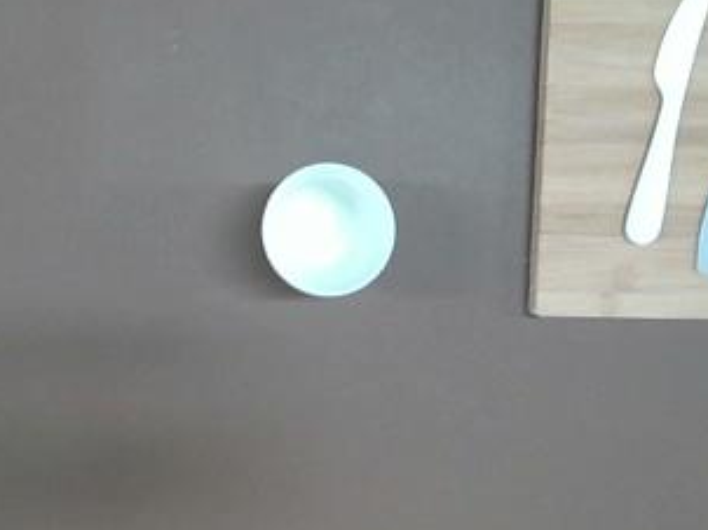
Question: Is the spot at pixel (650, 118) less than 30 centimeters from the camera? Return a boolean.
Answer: False

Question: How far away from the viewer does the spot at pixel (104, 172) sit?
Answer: Looking through the camera, the spot at pixel (104, 172) is about 58.8 centimeters away.

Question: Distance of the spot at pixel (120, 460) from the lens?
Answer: From the viewpoint of this photo, the spot at pixel (120, 460) is 60.1 centimeters away.

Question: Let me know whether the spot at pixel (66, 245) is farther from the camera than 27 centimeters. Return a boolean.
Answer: True

